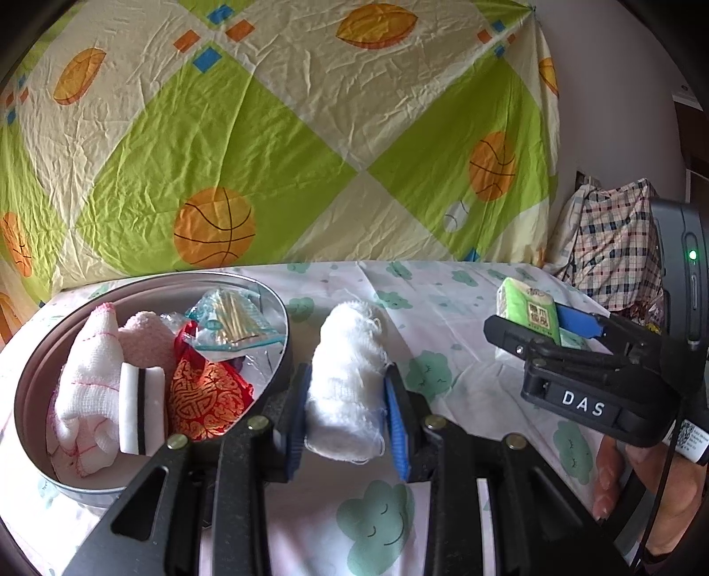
How do the white gauze roll near x=346, y=377 and the spot at x=491, y=443 compare, which is closer to the camera?
the spot at x=491, y=443
What is the direct line distance between the white gauze roll near x=346, y=377 and the spot at x=431, y=369? Measure in millimetres.
173 mm
Estimate the camera's range to the white sponge near x=142, y=408. Measure in millimetres.
110 mm
Which object, the pink cloth near x=146, y=341 or the red gold-patterned pouch near x=204, y=395, has more distance to the camera?
the pink cloth
Estimate depth: the spot at x=368, y=267. Measure in millimetres.
479 mm
Next, the distance between the pink cloth near x=146, y=341 and the red gold-patterned pouch near x=204, y=395. Measure in millimetres.
86 mm
Distance from the spot at x=349, y=251 to the white sponge near x=142, y=408? Measure in millimetres.
442 mm
The spot at x=349, y=251 is how far from the camera? Measure in millimetres.
506 mm
